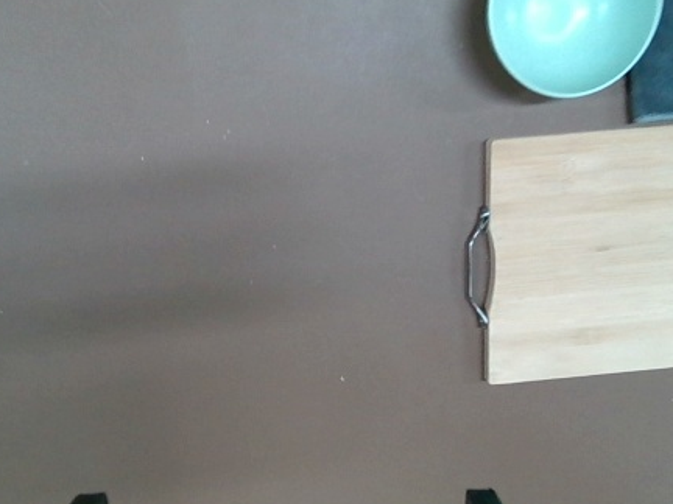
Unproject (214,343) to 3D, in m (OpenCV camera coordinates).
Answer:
(-0.115, 0.086, 0.564)

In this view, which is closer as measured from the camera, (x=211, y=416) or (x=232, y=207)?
(x=232, y=207)

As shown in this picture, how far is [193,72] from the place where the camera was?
0.50 m

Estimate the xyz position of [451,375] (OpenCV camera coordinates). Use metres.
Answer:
(0.112, 0.122, 0.588)

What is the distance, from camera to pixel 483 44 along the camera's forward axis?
51.0cm

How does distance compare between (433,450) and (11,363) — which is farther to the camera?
(433,450)

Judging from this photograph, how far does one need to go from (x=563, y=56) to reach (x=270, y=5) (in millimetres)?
243

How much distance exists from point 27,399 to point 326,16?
17.56 inches

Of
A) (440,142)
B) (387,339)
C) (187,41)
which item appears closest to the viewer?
(187,41)

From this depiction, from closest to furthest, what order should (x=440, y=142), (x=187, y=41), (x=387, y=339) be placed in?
(x=187, y=41)
(x=440, y=142)
(x=387, y=339)

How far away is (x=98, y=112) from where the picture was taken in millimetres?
504

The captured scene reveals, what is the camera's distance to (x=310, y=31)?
499mm

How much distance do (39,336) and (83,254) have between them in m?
0.09

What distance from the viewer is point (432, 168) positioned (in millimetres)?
534

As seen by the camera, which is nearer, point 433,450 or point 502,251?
point 502,251

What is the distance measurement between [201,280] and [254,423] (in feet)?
0.51

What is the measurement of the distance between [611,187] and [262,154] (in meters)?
0.31

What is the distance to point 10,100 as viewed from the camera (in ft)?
1.63

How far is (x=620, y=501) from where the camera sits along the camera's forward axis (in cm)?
64.0

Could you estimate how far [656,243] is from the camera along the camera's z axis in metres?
0.56

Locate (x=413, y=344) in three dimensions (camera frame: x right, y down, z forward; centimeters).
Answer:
(7.4, 9.0, 57.7)

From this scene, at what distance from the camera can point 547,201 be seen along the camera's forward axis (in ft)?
1.77

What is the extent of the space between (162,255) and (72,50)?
183 mm
